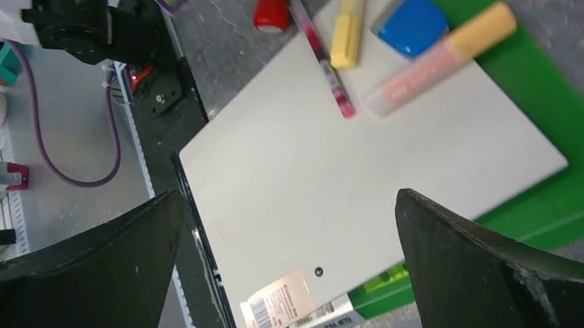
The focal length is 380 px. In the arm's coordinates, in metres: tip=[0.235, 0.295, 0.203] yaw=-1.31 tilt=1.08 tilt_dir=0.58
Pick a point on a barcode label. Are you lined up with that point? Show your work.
Barcode label: pixel (262, 318)
Spot straight below the gripper: (400, 195)
Offset right in the picture ≈ -0.129 m
Offset up in the picture ≈ -0.114 m
Picture right, in the arm's axes = (cos(yaw), sin(yaw)) = (cos(-1.31), sin(-1.31)) = (0.258, -0.966)
Picture up, in the arm's axes = (-sin(yaw), cos(yaw)) = (0.966, 0.258)
Move = offset right · picture right + offset up · picture up = -0.129 · (0.258, -0.966) + (-0.114) · (0.966, 0.258) = (-0.143, 0.095) m
New position = tip + move = (0.235, 0.295) + (-0.143, 0.095) = (0.092, 0.390) m
Distance to move = √((-0.143)² + 0.095²) = 0.172 m
Lined up (within 0.02 m)? 0.172 ≥ 0.02, so no
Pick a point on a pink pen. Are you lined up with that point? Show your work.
Pink pen: pixel (306, 26)
Spot straight below the gripper: (400, 195)
Offset right in the picture ≈ -0.089 m
Offset up in the picture ≈ 0.162 m
Picture right, in the arm's axes = (cos(yaw), sin(yaw)) = (cos(-1.31), sin(-1.31)) = (0.258, -0.966)
Picture up, in the arm's axes = (-sin(yaw), cos(yaw)) = (0.966, 0.258)
Move = offset right · picture right + offset up · picture up = -0.089 · (0.258, -0.966) + 0.162 · (0.966, 0.258) = (0.134, 0.128) m
New position = tip + move = (0.235, 0.295) + (0.134, 0.128) = (0.369, 0.423) m
Distance to move = √(0.134² + 0.128²) = 0.185 m
Lined up (within 0.02 m)? 0.185 ≥ 0.02, so no
